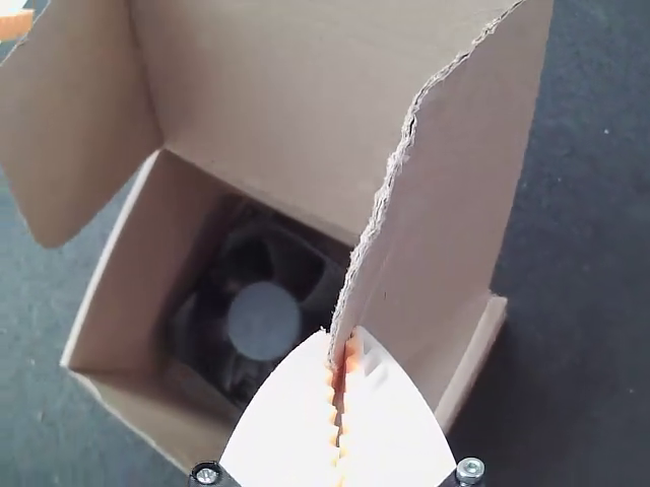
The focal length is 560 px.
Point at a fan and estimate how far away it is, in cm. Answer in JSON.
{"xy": [269, 289], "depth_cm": 28.8}
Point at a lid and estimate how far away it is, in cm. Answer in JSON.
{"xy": [79, 129], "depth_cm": 20.3}
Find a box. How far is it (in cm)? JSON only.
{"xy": [271, 101], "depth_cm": 21.1}
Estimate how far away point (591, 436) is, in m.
0.25
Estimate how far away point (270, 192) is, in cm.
24.5
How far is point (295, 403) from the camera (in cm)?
12.3
